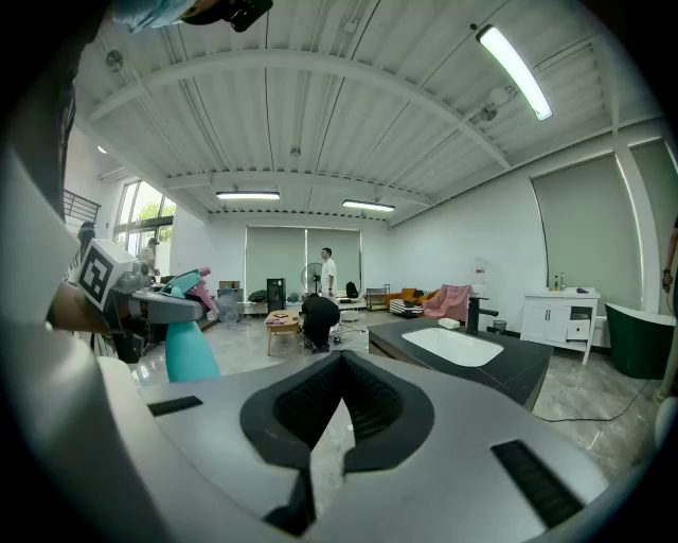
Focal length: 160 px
> If I'm looking through this camera, how far away is the surface at [271, 141]? Tell me briefly.
1.76 metres from the camera.
> Does the surface at [459, 232] appear closer to the camera than the surface at [291, 319] in this picture? Yes or no?
No
> Straight-line distance, the surface at [377, 186] to the surface at [475, 204]? Answer in a sentence.
It's about 2.03 metres.
> Need the farther of the surface at [235, 145] and the surface at [475, 204] from the camera. Answer in a sentence.
The more distant is the surface at [475, 204].
> How distant is the surface at [459, 232] from the surface at [271, 141]? Answer in a sentence.
My estimate is 3.81 metres.
> Depth reading at the surface at [471, 256]? Tell me briefly.
Estimated at 2.66 metres.
> Quick one: depth of the surface at [377, 186]? Tell me briefly.
3.01 metres.
